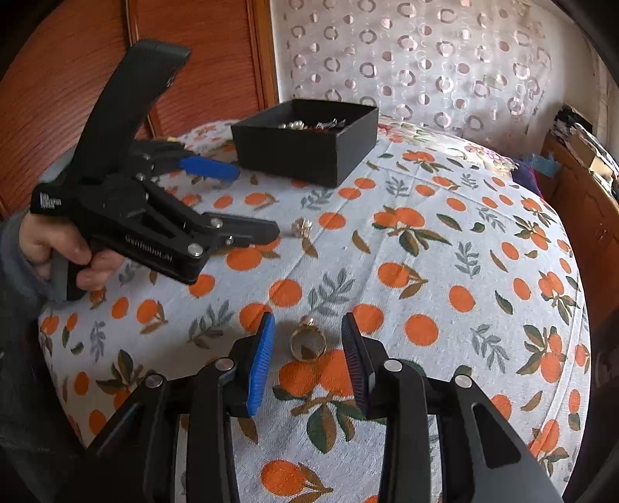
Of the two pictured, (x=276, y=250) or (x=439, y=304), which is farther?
(x=276, y=250)

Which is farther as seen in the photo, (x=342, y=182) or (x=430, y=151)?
(x=430, y=151)

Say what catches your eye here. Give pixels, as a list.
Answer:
- gold ring [308,342]

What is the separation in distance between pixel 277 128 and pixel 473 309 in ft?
0.713

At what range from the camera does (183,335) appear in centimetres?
13.3

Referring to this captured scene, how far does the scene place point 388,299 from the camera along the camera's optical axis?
0.141 metres

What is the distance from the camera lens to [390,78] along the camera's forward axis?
56.71 inches

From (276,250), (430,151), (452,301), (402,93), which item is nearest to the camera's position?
(452,301)

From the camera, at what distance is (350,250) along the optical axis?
0.168 metres

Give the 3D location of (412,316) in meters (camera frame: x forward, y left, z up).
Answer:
(0.132, -0.063, -0.033)

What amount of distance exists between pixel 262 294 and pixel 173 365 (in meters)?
0.075

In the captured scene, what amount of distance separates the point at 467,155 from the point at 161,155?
1.184 metres

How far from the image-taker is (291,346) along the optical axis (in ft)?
0.413

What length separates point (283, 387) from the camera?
112 millimetres

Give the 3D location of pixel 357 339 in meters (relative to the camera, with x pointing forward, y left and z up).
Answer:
(0.097, -0.021, -0.034)

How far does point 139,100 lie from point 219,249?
126mm

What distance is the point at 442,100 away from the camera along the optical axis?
136.5 centimetres

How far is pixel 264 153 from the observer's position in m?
0.226
